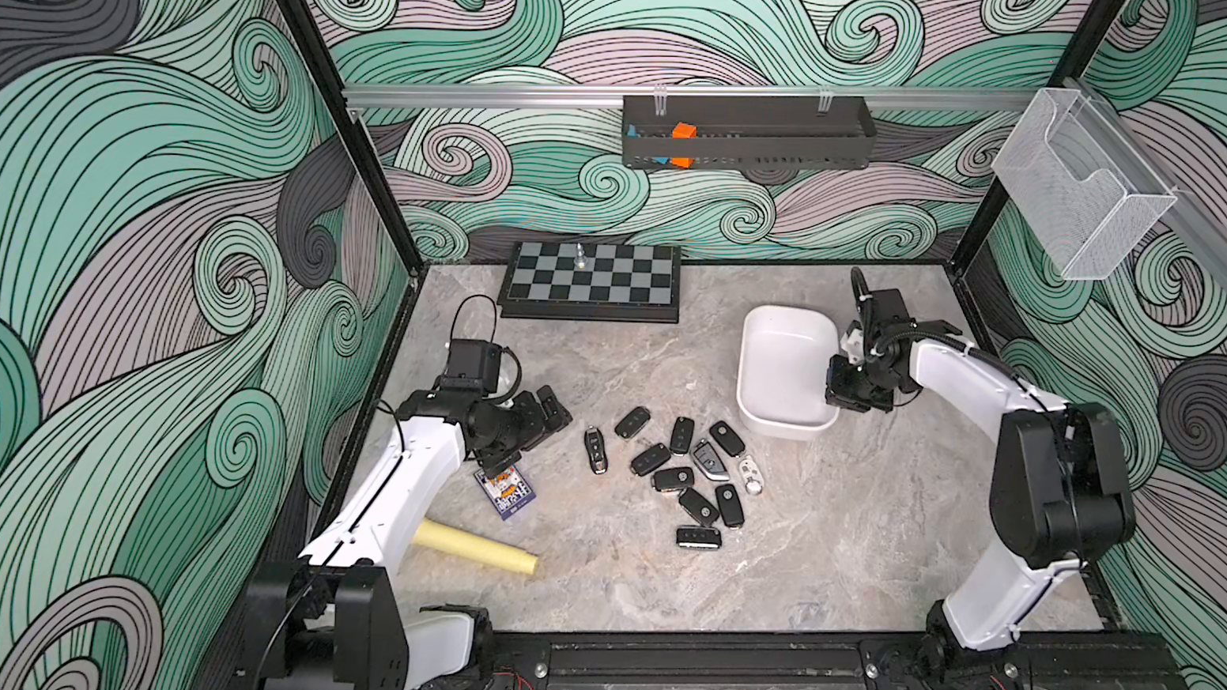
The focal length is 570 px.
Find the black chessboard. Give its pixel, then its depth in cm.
(617, 282), 115.5 cm
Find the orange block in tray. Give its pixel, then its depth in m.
(681, 130), 0.884 m
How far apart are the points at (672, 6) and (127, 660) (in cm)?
104.6
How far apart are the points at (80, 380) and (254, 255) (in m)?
0.28
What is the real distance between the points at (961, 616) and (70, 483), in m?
0.91
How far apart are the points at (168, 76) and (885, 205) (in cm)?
113.7
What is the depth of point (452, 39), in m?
0.92
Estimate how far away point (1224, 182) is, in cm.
69.5
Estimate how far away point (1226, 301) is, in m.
0.66
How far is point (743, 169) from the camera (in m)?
1.12
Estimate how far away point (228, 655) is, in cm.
74.6
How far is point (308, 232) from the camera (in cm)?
91.5
